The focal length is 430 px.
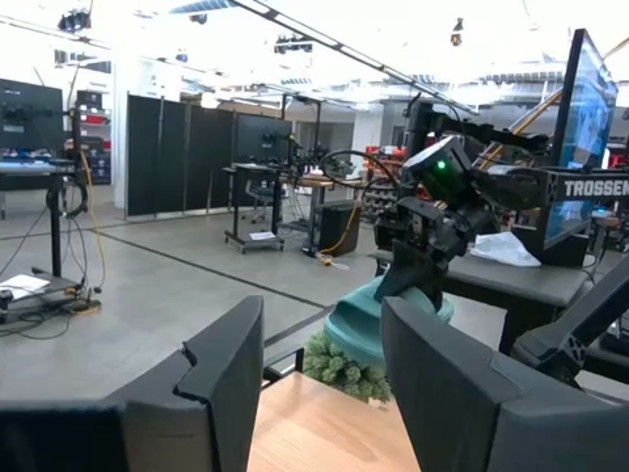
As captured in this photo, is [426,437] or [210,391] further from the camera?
[426,437]

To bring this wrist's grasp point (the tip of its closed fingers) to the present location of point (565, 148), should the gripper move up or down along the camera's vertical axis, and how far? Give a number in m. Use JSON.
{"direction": "up", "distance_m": 0.182}

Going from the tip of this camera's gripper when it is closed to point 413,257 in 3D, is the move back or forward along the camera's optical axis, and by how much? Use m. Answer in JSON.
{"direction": "forward", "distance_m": 0.426}

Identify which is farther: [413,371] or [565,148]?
[565,148]

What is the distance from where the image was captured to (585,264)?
1150mm

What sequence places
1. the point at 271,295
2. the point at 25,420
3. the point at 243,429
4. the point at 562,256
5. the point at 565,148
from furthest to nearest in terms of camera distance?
the point at 271,295, the point at 562,256, the point at 565,148, the point at 243,429, the point at 25,420

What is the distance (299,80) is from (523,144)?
471.9 cm

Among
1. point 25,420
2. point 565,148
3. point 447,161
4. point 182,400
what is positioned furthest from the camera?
point 565,148

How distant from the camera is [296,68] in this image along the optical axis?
17.621 feet

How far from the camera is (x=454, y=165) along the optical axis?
1.837ft

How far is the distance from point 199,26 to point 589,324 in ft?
18.121

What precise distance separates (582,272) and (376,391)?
0.751 meters

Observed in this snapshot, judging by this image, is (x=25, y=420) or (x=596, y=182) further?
(x=596, y=182)

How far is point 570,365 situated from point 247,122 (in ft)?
16.195

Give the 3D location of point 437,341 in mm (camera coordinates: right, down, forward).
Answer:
(23, 20, 80)

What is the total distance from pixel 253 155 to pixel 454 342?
5328 mm

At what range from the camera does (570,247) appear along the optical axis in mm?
1122

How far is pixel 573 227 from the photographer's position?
106.5 centimetres

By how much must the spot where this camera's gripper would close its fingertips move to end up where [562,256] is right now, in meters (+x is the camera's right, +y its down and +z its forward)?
(0.631, 0.032, 1.017)

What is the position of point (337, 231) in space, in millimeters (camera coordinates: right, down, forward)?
(250, -52, 4897)

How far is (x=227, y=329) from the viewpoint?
0.082 metres

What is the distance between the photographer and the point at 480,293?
947 mm

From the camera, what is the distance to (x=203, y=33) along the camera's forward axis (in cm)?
514.0

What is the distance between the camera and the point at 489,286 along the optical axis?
0.935 meters

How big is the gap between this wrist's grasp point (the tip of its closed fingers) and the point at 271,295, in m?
3.436

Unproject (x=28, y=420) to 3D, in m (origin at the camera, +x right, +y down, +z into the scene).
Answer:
(-0.024, 0.015, 0.033)

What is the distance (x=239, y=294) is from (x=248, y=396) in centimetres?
357.5
